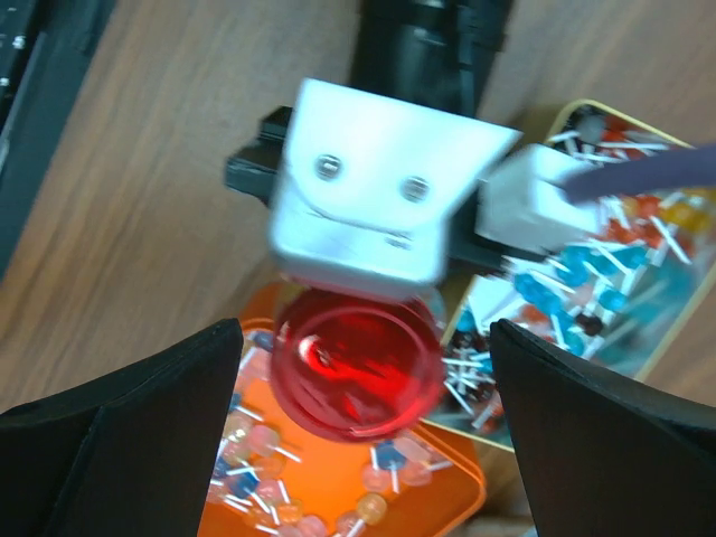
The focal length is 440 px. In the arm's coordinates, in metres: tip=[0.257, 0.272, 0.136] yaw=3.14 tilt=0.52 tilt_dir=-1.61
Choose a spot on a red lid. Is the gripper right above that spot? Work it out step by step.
Red lid: pixel (356, 375)
Going straight down, the gripper lands at: (362, 328)
Offset right in the picture ≈ -0.002 m
Offset up in the picture ≈ -0.015 m
Picture right, in the arm's axes = (cos(yaw), sin(yaw)) = (cos(3.14), sin(3.14)) = (-1.000, 0.002)
Picture up, in the arm's axes = (-sin(yaw), cos(yaw)) = (-0.002, -1.000)
Move = offset right × picture right + offset up × picture up = -0.002 × (-1.000, 0.002) + (-0.015) × (-0.002, -1.000) = (0.002, 0.015) m
Goal = tip + move = (0.257, 0.272) + (0.002, 0.015) = (0.259, 0.287) m
Distance to move = √(0.002² + 0.015²) = 0.015 m
Lined up (within 0.02 m)? 0.015 < 0.02, so yes
